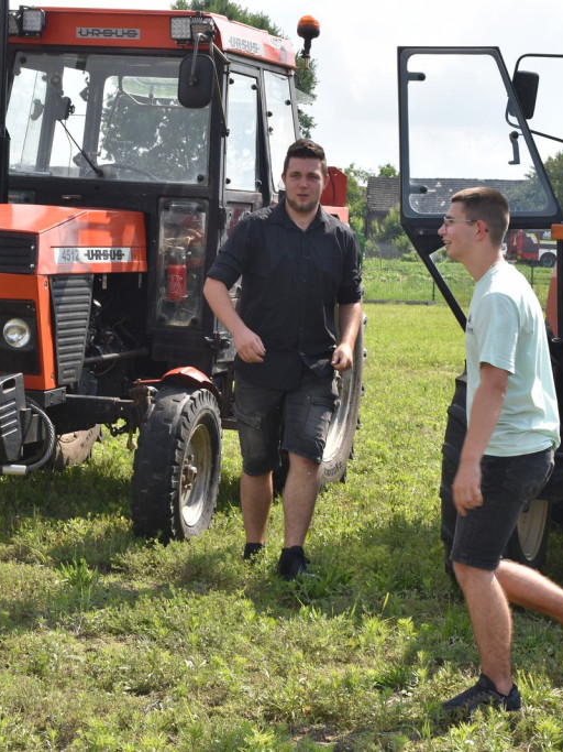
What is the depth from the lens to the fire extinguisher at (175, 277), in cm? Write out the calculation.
Edges: (177, 246), (176, 301)
Actual size parallel to the image plane ≈ 29.5 cm
Size in pixels = √((177 - 176)² + (301 - 246)²) = 55 px
Focal length ≈ 1340 px
Depth = focal length · actual size / size in pixels = 1340 · 29.5 / 55 = 718.7 cm
